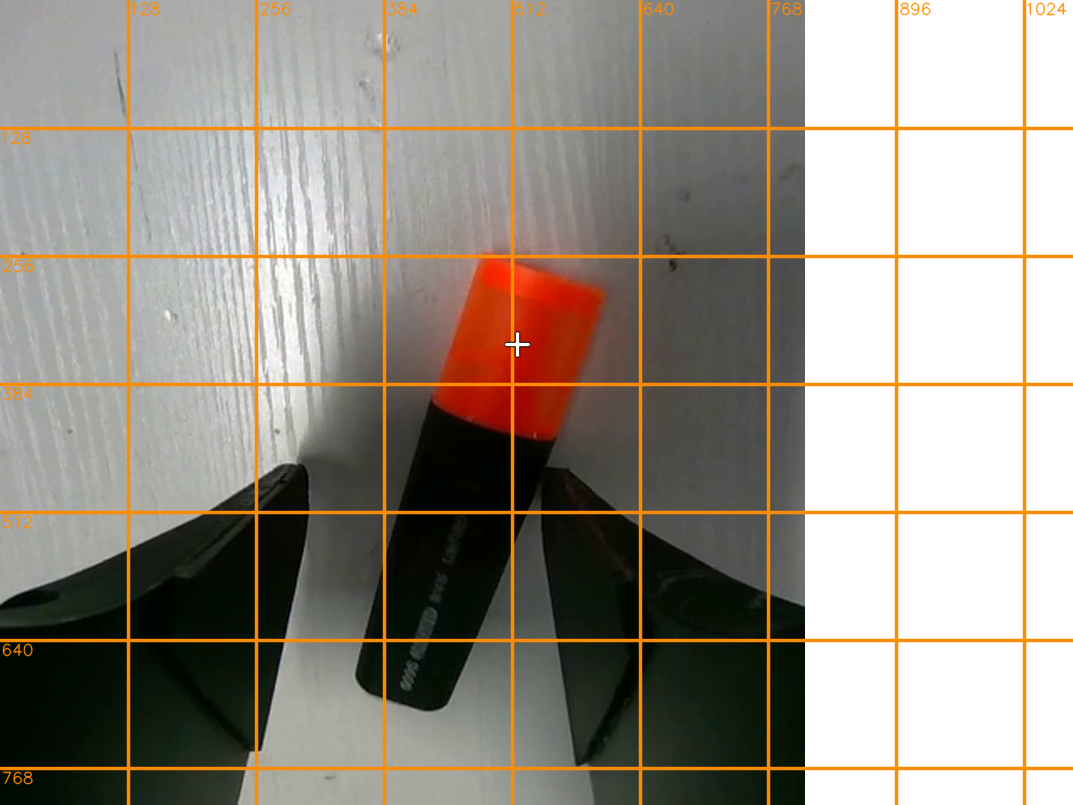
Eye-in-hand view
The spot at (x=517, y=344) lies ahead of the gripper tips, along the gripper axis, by 1 cm.
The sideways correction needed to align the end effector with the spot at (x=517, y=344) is 2 cm right.
